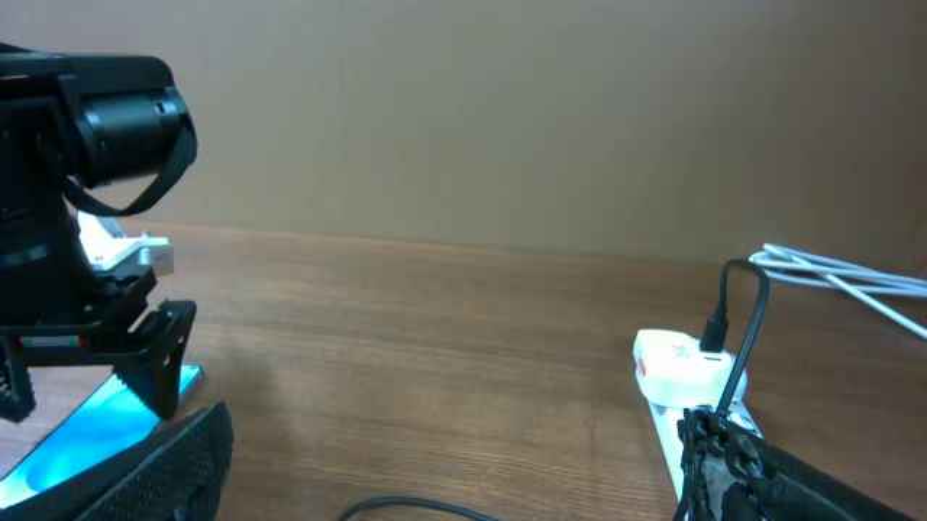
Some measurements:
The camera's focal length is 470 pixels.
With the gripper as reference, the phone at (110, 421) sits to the left.
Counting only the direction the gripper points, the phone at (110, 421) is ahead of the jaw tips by 17.9 centimetres.
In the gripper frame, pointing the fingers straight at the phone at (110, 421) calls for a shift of 24.9 centimetres left and 17.1 centimetres down.
